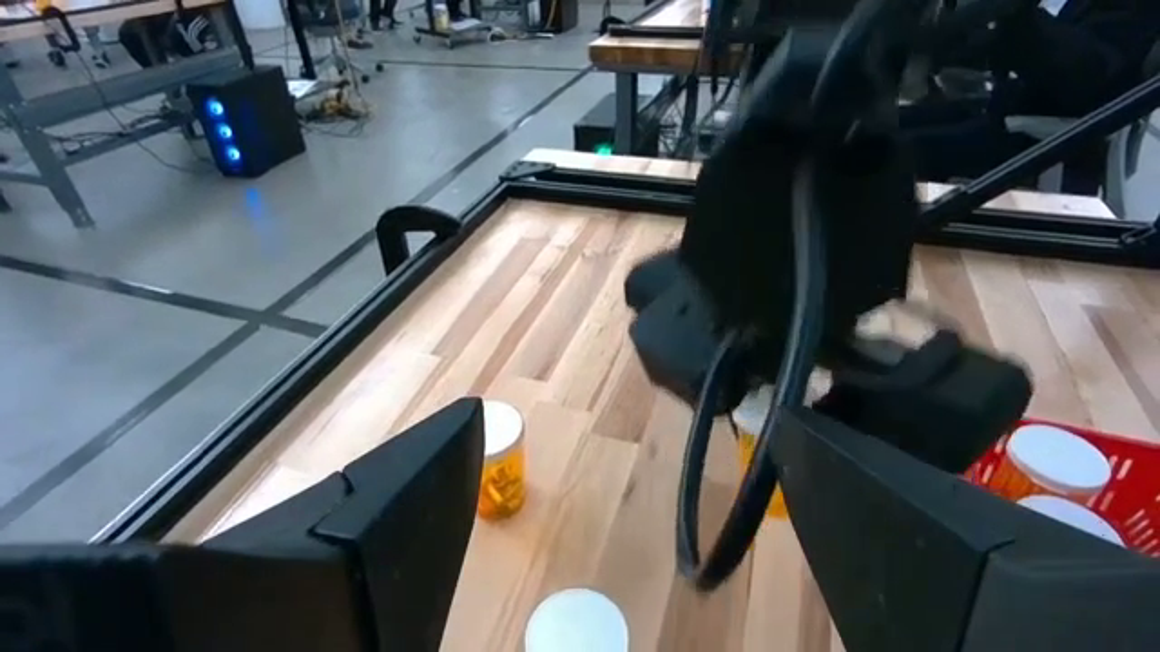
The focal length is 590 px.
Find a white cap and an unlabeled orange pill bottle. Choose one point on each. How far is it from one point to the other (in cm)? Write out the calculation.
White cap: at (577, 623), depth ≈ 25.6 cm
Unlabeled orange pill bottle: at (501, 480), depth ≈ 36.1 cm
Gap across the image ≈ 6.0 cm
Depth gap = 36.1 − 25.6 = 10.5 cm
Total distance = √(gap across the image² + depth gap²) = √(6.0² + 10.5²) = 12.1 cm
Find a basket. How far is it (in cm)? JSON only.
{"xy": [1126, 504], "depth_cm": 34.9}
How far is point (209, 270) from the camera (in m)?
2.35
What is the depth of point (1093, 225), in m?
0.64
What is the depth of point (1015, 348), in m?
0.50
